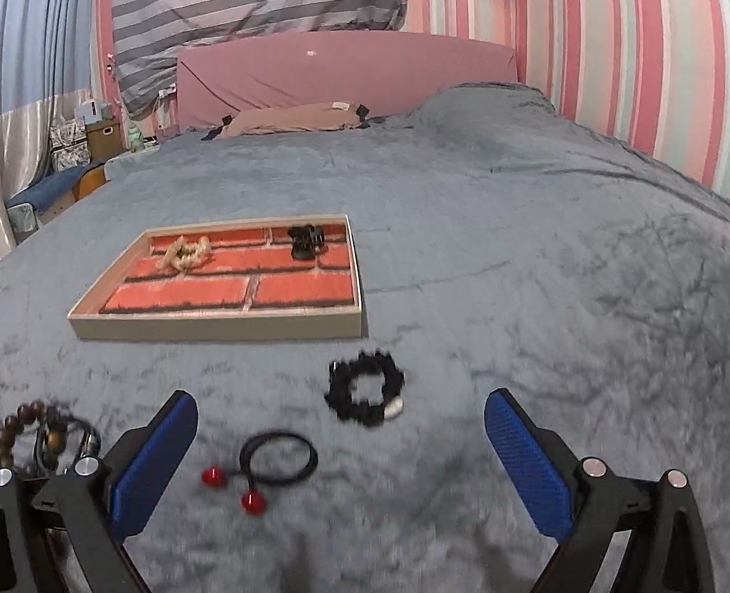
**Question:** From the camera's point of view, how much farther is pixel (157,152) than pixel (279,468)? In cm, please.
**Answer:** 100.5

**Question:** How far back from the lens is pixel (293,324)? In cm, please.
**Answer:** 31.7

**Question:** Pixel (593,96) from pixel (157,152), distance? In cm, please.
**Answer:** 191.0

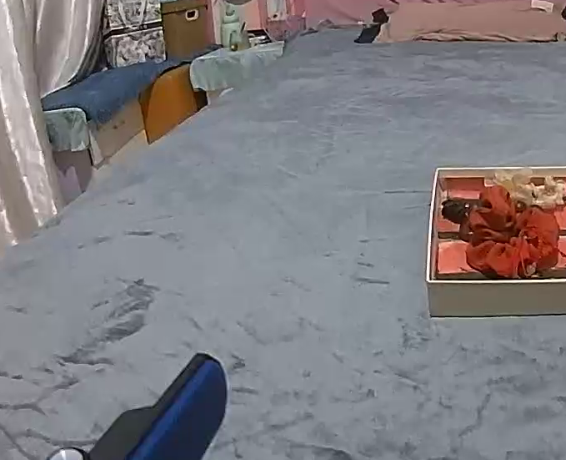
**Question:** From the camera's point of view, how much farther is pixel (533,95) than pixel (525,331)? In cm, please.
**Answer:** 54.2

**Question:** How far back from the lens is pixel (1,225)? In cm, please.
**Answer:** 144.7

**Question:** Pixel (1,225) from pixel (444,198), distance? In cm, please.
**Answer:** 139.5

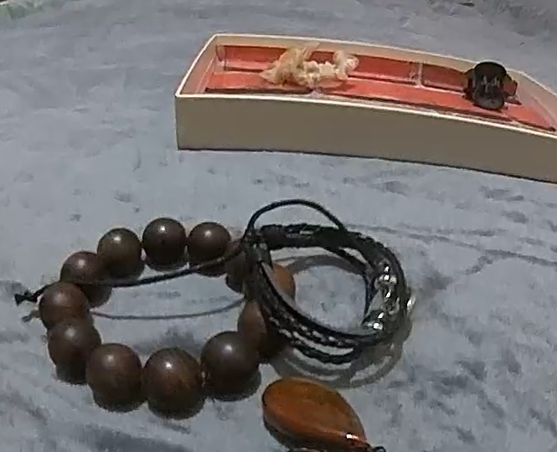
**Question:** How far back from the lens is pixel (103,173)? In cm, please.
**Answer:** 28.8

**Question:** Pixel (400,20) from pixel (469,402), distance? In cm, please.
**Answer:** 93.8

